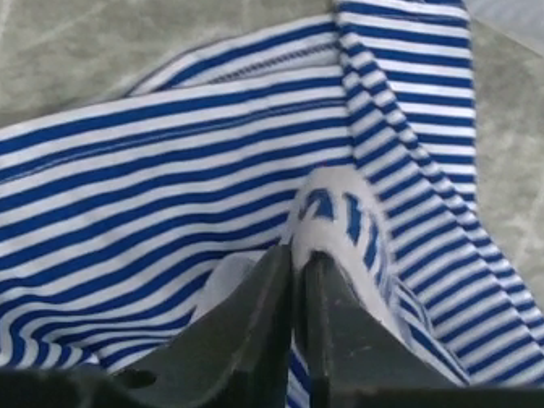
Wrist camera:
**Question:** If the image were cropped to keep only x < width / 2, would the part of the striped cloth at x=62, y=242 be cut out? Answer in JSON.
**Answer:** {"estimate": "no"}

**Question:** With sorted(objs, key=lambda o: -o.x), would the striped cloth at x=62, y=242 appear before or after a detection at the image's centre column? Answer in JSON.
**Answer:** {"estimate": "after"}

